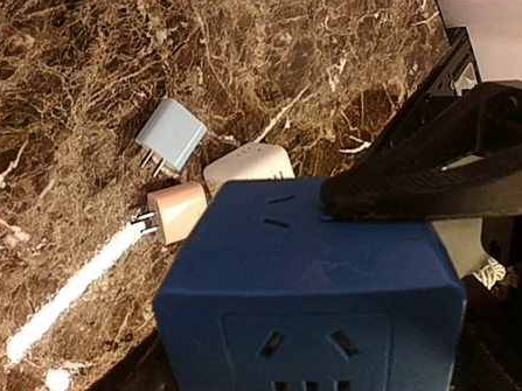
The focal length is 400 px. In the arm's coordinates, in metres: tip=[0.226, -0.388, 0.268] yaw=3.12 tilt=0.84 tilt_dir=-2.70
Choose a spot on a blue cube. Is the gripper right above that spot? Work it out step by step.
Blue cube: at (310, 326)
Spot straight below the gripper: (320, 352)
Gap right in the image ≈ -0.018 m
Gap up in the image ≈ 0.023 m
Image right, in the arm's axes = (cos(yaw), sin(yaw)) = (cos(3.12), sin(3.12)) = (-1.000, 0.022)
Image up, in the arm's axes = (-sin(yaw), cos(yaw)) = (-0.022, -1.000)
Move = gap right × image right + gap up × image up = -0.018 × (-1.000, 0.022) + 0.023 × (-0.022, -1.000) = (0.017, -0.023) m
New position = tip + move = (0.226, -0.388) + (0.017, -0.023) = (0.243, -0.411) m
Distance to move = √(0.017² + (-0.023)²) = 0.029 m
Lined up (within 0.02 m)? 0.029 ≥ 0.02, so no
